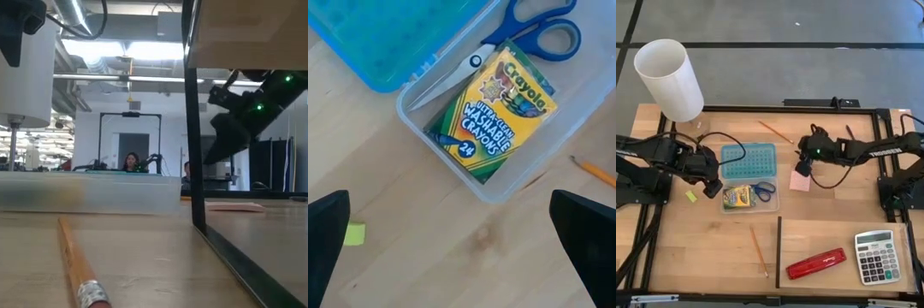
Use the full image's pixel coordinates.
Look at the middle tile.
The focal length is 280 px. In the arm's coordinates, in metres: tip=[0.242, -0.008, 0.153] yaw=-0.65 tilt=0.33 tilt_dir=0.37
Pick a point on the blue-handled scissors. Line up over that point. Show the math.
Blue-handled scissors: at (522, 43)
Spot straight below the gripper: (403, 165)
Gap right in the image ≈ 0.113 m
Gap up in the image ≈ 0.117 m
Image right, in the arm's axes = (cos(yaw), sin(yaw)) = (cos(-0.65), sin(-0.65)) = (0.796, -0.605)
Image up, in the arm's axes = (-sin(yaw), cos(yaw)) = (0.605, 0.796)
Move = gap right × image right + gap up × image up = 0.113 × (0.796, -0.605) + 0.117 × (0.605, 0.796) = (0.161, 0.025) m
Goal = tip + move = (0.242, -0.008) + (0.161, 0.025) = (0.403, 0.017) m
Distance to move = √(0.161² + 0.025²) = 0.163 m
Lined up already (within 0.02 m)? 0.163 ≥ 0.02, so no
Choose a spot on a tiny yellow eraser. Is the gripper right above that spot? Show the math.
Tiny yellow eraser: at (354, 234)
Spot straight below the gripper: (403, 165)
Gap right in the image ≈ -0.048 m
Gap up in the image ≈ -0.068 m
Image right, in the arm's axes = (cos(yaw), sin(yaw)) = (cos(-0.65), sin(-0.65)) = (0.796, -0.605)
Image up, in the arm's axes = (-sin(yaw), cos(yaw)) = (0.605, 0.796)
Move = gap right × image right + gap up × image up = -0.048 × (0.796, -0.605) + (-0.068) × (0.605, 0.796) = (-0.079, -0.025) m
Goal = tip + move = (0.242, -0.008) + (-0.079, -0.025) = (0.163, -0.033) m
Distance to move = √((-0.079)² + (-0.025)²) = 0.083 m
Lined up (within 0.02 m)? 0.083 ≥ 0.02, so no
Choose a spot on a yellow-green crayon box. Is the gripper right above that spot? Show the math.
Yellow-green crayon box: at (497, 108)
Spot straight below the gripper: (403, 165)
Gap right in the image ≈ 0.078 m
Gap up in the image ≈ 0.053 m
Image right, in the arm's axes = (cos(yaw), sin(yaw)) = (cos(-0.65), sin(-0.65)) = (0.796, -0.605)
Image up, in the arm's axes = (-sin(yaw), cos(yaw)) = (0.605, 0.796)
Move = gap right × image right + gap up × image up = 0.078 × (0.796, -0.605) + 0.053 × (0.605, 0.796) = (0.094, -0.005) m
Goal = tip + move = (0.242, -0.008) + (0.094, -0.005) = (0.336, -0.013) m
Distance to move = √(0.094² + (-0.005)²) = 0.094 m
Lined up (within 0.02 m)? 0.094 ≥ 0.02, so no
